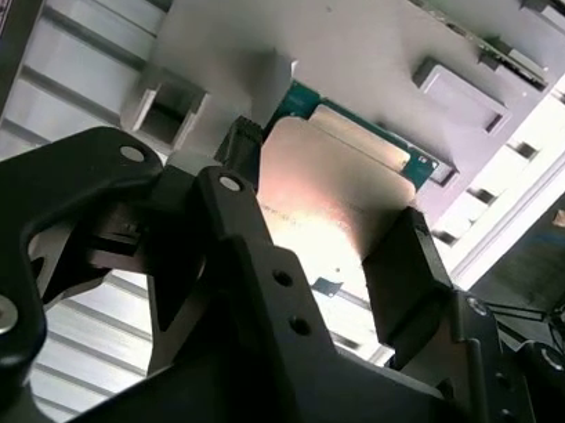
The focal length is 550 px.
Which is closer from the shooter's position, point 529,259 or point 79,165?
point 79,165

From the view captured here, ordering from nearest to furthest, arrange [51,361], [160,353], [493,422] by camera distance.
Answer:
[493,422] < [160,353] < [51,361]

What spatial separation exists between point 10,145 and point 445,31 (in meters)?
0.281

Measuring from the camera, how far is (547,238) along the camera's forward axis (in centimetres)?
139.3

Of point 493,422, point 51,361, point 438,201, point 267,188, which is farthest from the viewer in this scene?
point 51,361

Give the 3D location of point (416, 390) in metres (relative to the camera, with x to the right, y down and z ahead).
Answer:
(0.022, 0.029, 0.088)

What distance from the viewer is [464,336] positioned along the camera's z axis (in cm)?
10.3

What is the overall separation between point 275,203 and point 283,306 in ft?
0.223

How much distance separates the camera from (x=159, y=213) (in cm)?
10.5

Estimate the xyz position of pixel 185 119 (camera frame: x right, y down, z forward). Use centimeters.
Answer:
(-5.4, -5.1, 30.5)

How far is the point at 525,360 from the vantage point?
11.0 centimetres

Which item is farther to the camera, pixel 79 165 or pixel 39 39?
pixel 39 39

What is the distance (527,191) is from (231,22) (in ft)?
0.749

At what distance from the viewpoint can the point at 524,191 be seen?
0.376 m

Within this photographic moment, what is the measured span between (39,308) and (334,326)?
38.2 centimetres

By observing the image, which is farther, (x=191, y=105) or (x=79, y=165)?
(x=191, y=105)

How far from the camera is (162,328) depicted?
10.6cm

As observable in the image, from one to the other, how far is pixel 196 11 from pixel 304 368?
278 mm

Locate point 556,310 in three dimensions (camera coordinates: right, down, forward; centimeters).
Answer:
(68.1, 24.7, 135.8)

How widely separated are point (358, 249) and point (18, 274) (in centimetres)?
10.3

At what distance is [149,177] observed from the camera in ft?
0.346

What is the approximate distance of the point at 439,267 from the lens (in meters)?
0.133

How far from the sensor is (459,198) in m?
0.379
